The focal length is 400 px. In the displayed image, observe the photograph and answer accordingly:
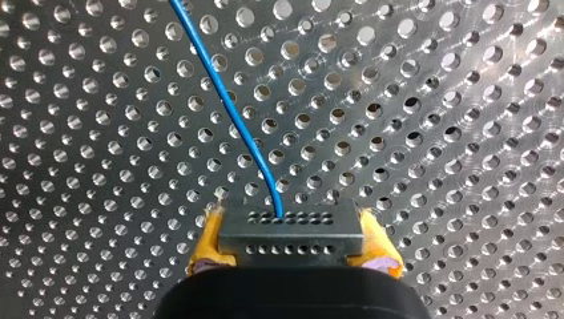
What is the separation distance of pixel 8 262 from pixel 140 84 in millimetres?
194

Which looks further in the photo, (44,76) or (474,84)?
(44,76)

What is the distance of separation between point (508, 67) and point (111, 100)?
0.220 m

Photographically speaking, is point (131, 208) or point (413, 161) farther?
point (131, 208)

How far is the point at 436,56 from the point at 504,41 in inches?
1.26

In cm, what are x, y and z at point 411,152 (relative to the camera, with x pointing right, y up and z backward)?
(7.3, 1.1, -23.0)

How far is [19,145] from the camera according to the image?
261 millimetres

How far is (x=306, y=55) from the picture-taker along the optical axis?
0.213m

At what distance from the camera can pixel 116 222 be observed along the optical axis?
11.00 inches

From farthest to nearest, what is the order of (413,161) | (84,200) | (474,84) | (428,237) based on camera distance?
1. (84,200)
2. (428,237)
3. (413,161)
4. (474,84)

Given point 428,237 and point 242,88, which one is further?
point 428,237

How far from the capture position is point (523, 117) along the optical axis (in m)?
0.214

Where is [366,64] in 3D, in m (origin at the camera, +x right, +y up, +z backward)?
(0.044, 0.056, -0.211)

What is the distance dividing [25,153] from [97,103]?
0.224ft

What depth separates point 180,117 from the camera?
0.781 feet

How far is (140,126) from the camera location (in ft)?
0.800

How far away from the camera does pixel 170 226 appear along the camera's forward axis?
0.276m

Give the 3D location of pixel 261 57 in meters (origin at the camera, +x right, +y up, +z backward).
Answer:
(-0.012, 0.061, -0.217)

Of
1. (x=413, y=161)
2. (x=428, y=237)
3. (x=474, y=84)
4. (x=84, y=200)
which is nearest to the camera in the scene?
(x=474, y=84)

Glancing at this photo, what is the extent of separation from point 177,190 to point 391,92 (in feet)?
0.479

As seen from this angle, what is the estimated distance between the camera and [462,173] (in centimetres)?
23.2

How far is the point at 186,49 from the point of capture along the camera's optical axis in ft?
0.721
